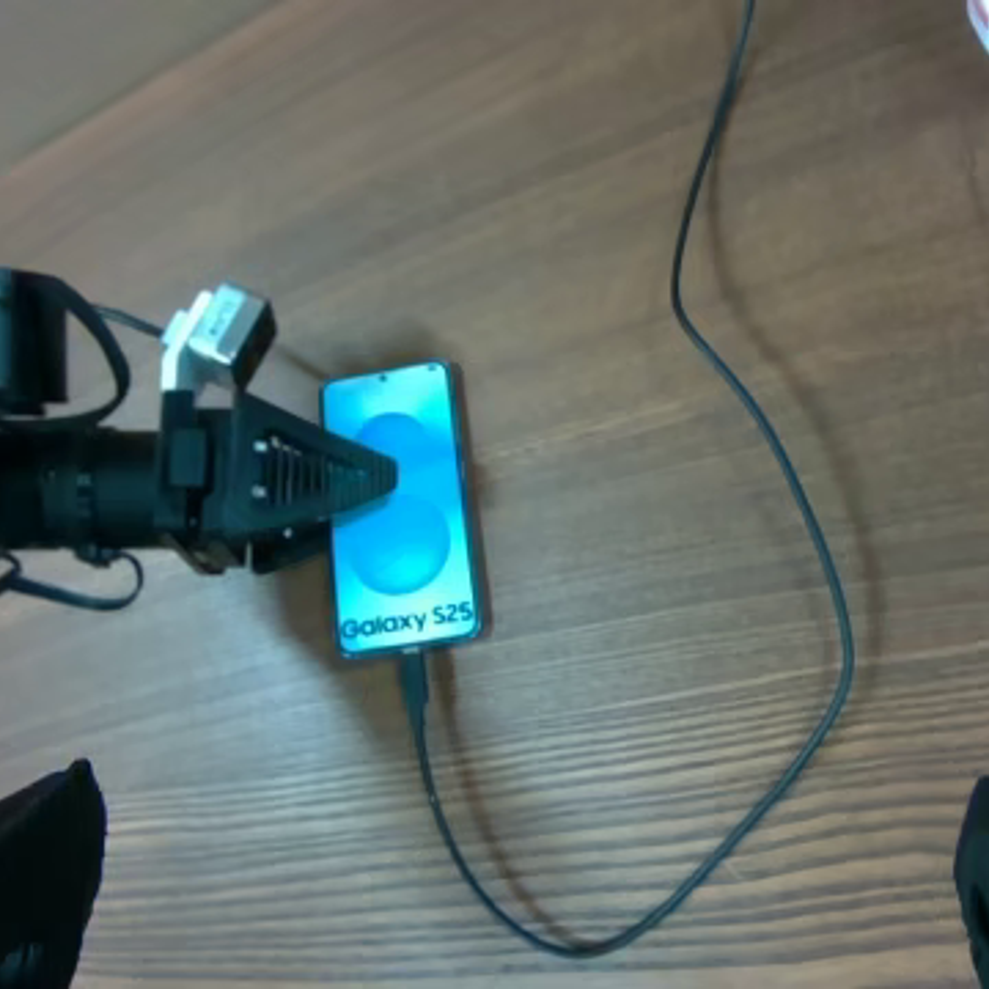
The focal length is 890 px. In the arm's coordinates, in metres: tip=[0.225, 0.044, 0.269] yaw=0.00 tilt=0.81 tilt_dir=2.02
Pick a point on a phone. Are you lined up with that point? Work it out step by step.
Phone: pixel (407, 586)
Going straight down, the gripper lands at: (835, 768)
Error right in the image ≈ -0.186 m
Error up in the image ≈ 0.080 m
Image right, in the arm's axes = (cos(yaw), sin(yaw)) = (cos(0.00), sin(0.00)) = (1.000, 0.000)
Image up, in the arm's axes = (-sin(yaw), cos(yaw)) = (0.000, 1.000)
Move = error right × image right + error up × image up = -0.186 × (1.000, 0.000) + 0.080 × (0.000, 1.000) = (-0.186, 0.080) m
Target = tip + move = (0.225, 0.044) + (-0.186, 0.080) = (0.039, 0.124) m
Distance to move = √((-0.186)² + 0.080²) = 0.202 m
Lined up (within 0.02 m)? 0.202 ≥ 0.02, so no
